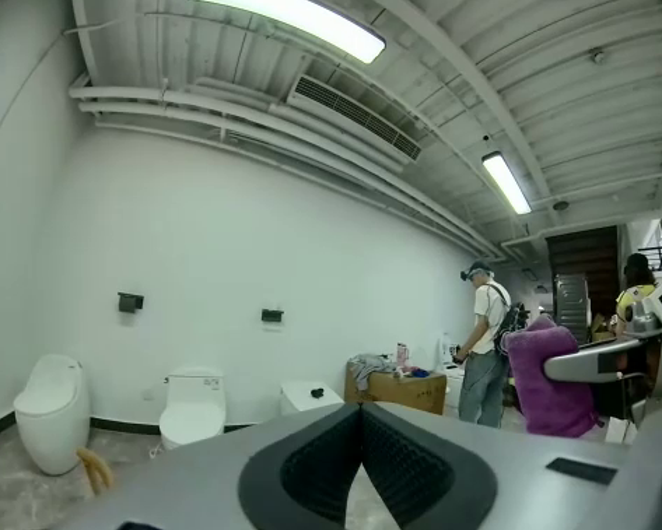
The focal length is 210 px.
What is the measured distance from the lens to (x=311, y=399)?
1307 mm

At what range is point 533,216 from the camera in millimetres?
2370

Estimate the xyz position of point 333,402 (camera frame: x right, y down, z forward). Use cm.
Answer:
(-0.1, 94.9, 127.1)

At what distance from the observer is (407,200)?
229.3 cm

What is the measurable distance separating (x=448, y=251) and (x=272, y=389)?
3.16 m

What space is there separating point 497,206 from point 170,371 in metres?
4.23

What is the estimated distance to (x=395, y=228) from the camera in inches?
102.13

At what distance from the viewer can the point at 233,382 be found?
1.48 metres

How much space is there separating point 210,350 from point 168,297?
515 millimetres

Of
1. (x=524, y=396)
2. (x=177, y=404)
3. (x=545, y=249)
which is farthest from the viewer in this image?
(x=545, y=249)

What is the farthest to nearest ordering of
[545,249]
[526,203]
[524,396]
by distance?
[545,249] > [526,203] > [524,396]

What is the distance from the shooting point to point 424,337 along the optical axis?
99.66 inches

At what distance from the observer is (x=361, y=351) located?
2.06 metres

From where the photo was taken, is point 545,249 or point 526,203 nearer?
point 526,203

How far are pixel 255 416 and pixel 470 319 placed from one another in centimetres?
366.5

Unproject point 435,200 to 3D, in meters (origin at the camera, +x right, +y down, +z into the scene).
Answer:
(1.493, -0.981, 2.817)

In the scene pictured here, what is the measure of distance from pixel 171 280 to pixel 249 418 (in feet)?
4.21

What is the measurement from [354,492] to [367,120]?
265.3 centimetres

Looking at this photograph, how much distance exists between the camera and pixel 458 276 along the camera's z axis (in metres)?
3.17

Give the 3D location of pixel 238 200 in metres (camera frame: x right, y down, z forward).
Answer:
(-0.800, -0.568, 1.785)

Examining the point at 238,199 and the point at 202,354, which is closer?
the point at 202,354

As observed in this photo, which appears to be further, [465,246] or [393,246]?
[465,246]

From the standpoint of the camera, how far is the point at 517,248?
10.051 feet
